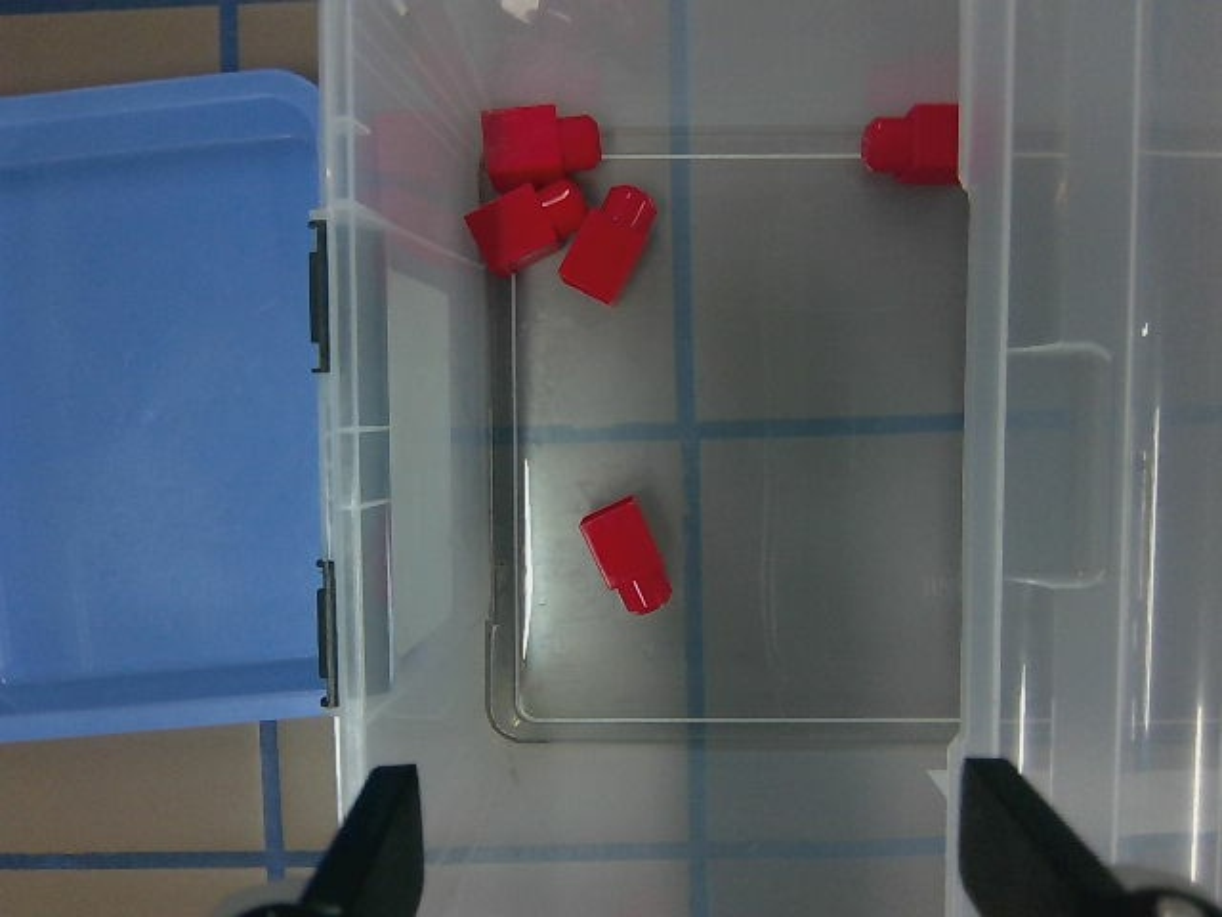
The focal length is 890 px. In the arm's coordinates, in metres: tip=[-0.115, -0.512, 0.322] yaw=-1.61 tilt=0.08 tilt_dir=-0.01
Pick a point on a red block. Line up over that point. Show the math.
Red block: at (631, 562)
Going straight down, the gripper lands at: (647, 560)
Gap right in the picture ≈ -0.008 m
Gap up in the picture ≈ 0.000 m
Picture right, in the arm's axes = (cos(yaw), sin(yaw)) = (cos(-1.61), sin(-1.61)) = (-0.039, -0.999)
Picture up, in the arm's axes = (-sin(yaw), cos(yaw)) = (0.999, -0.039)
Move = gap right · picture right + gap up · picture up = -0.008 · (-0.039, -0.999) + 0.000 · (0.999, -0.039) = (0.000, 0.008) m
Goal = tip + move = (-0.115, -0.512) + (0.000, 0.008) = (-0.115, -0.504) m
Length of the move = √(0.000² + 0.008²) = 0.008 m
Lined up already (within 0.02 m)? 0.008 < 0.02, so yes
